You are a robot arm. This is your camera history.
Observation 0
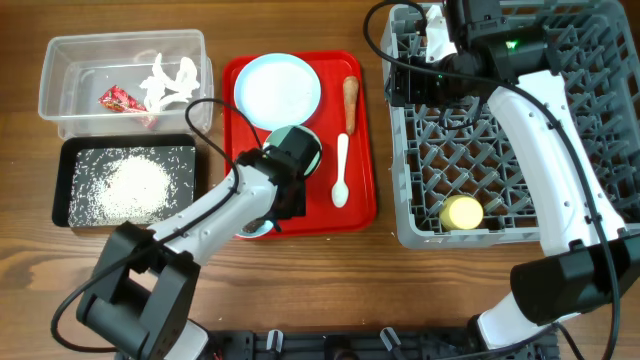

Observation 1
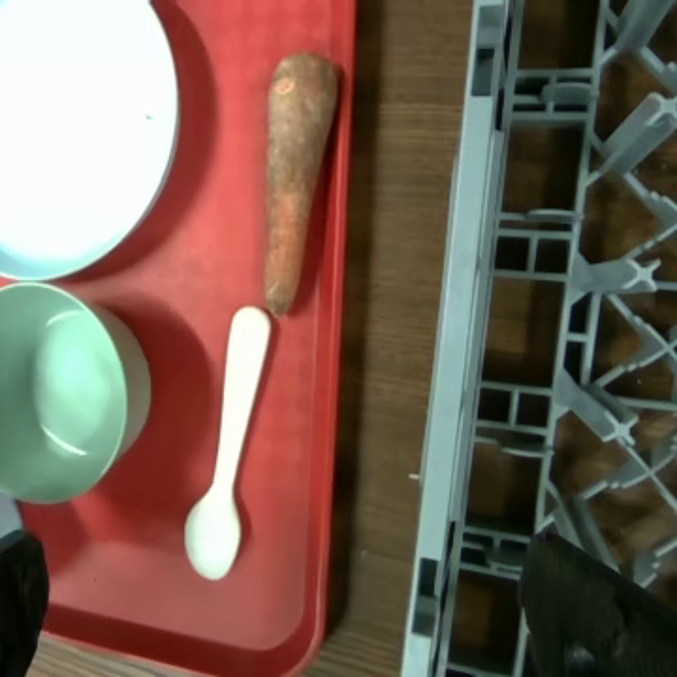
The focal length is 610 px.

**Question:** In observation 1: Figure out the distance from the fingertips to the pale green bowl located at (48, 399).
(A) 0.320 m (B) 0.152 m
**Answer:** A

